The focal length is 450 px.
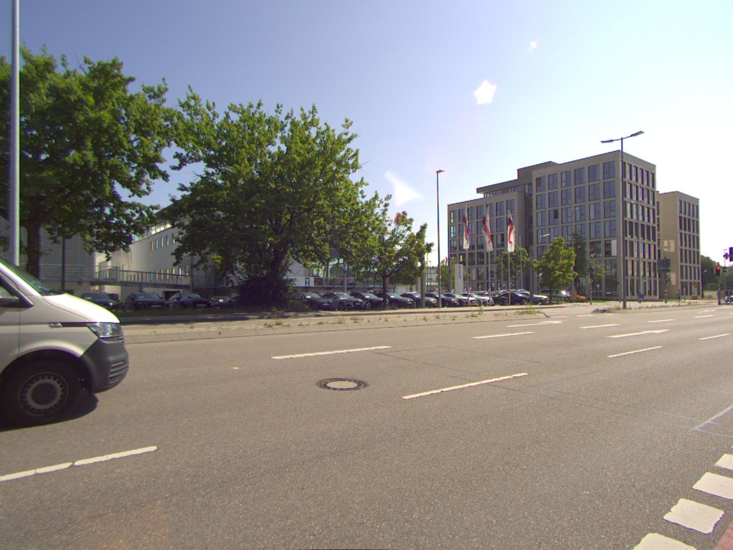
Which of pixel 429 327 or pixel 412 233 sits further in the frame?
pixel 412 233

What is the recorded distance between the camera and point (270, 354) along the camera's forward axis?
8.43 metres

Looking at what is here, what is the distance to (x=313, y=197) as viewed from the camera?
2458 cm

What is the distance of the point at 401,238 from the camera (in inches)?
1395

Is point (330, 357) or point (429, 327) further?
point (429, 327)

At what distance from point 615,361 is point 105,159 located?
1770 cm

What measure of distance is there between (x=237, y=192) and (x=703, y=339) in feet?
64.2

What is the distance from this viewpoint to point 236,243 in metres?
22.6

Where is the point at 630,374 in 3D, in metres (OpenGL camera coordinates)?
(4.28, -1.55, -7.52)

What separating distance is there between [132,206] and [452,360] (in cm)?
1911

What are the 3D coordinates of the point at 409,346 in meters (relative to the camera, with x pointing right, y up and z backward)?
(0.92, -1.50, -9.91)

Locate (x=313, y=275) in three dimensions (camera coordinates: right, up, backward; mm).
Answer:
(-5926, -94, -50071)

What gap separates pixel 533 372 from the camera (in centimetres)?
752

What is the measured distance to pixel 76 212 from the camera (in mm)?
19787

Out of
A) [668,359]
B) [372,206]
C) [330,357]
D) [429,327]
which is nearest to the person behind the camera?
[330,357]

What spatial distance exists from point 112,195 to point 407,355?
52.3ft

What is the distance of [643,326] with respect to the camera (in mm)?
15816

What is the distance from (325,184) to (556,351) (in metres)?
17.5

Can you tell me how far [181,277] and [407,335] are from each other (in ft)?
141

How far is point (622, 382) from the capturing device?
22.7 ft

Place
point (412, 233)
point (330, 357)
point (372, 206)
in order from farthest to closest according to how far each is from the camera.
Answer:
point (412, 233) > point (372, 206) > point (330, 357)

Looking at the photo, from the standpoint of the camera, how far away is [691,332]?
13932mm

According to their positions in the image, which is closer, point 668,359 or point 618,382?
point 618,382
